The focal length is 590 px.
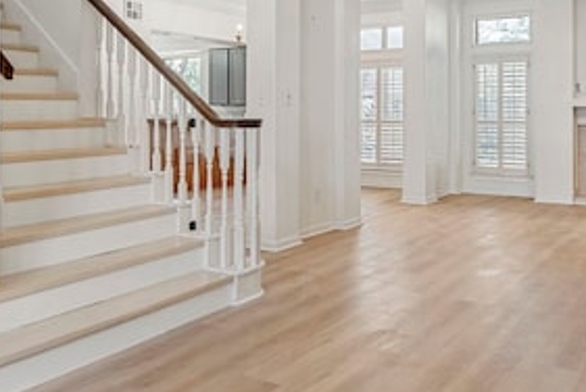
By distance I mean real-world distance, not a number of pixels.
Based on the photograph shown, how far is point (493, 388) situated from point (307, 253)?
2688mm

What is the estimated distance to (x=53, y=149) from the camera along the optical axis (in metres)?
4.15

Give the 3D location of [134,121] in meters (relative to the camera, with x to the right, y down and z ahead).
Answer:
(-1.08, -0.54, 4.34)

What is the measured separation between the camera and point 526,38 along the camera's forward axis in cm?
776

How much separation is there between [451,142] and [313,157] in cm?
336

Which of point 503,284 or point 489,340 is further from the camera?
point 503,284

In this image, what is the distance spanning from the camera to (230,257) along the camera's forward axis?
3.92m

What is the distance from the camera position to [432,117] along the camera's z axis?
307 inches

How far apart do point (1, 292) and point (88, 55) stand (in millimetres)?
2292

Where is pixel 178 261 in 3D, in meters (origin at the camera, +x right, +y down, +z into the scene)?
(-0.65, 0.37, 3.75)

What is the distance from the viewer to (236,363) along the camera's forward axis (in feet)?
9.79

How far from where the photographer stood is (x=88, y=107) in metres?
4.68

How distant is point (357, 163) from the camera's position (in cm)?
626

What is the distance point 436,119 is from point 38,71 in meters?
5.07

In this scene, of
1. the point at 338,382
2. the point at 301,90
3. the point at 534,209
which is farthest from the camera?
the point at 534,209

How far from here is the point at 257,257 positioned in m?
3.95

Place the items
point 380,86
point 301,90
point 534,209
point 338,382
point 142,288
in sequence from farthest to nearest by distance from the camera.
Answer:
point 380,86 → point 534,209 → point 301,90 → point 142,288 → point 338,382

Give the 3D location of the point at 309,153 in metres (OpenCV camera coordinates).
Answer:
(0.19, -0.43, 5.74)

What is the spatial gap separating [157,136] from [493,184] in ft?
18.8

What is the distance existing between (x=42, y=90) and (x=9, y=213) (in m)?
1.51

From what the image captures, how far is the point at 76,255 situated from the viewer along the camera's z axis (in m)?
3.48

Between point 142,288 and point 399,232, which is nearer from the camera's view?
point 142,288

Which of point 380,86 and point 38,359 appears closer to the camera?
point 38,359
